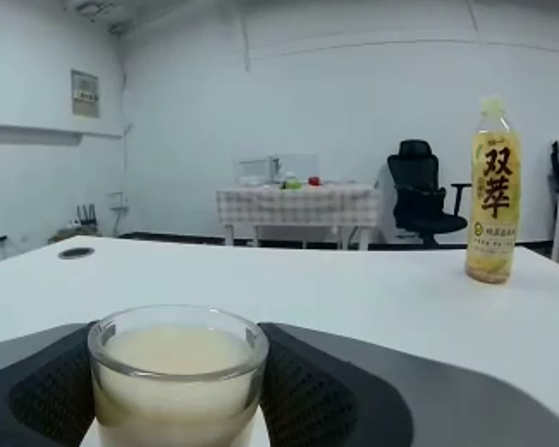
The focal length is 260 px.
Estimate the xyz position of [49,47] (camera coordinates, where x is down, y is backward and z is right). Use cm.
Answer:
(-176.0, -148.3, -211.2)

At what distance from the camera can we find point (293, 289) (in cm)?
31.2

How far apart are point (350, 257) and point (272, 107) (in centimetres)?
247.5

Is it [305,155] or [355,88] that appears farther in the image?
[355,88]

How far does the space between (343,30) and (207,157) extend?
6.438ft

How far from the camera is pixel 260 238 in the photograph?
2.87 metres

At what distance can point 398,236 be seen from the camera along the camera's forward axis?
269.7cm

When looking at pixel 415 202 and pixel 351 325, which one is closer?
pixel 351 325

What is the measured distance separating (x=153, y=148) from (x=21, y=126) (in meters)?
1.55

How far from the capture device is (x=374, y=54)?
234.8 cm

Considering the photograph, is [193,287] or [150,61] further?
[150,61]

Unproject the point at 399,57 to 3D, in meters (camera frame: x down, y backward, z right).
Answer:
(-1.539, -2.334, 1.288)

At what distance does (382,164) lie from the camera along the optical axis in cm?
258.5

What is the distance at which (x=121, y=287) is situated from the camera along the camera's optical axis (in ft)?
0.90

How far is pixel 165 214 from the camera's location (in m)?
2.93

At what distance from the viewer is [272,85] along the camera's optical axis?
8.204ft

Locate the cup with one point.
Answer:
(176, 346)

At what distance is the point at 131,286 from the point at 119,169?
3.18 m
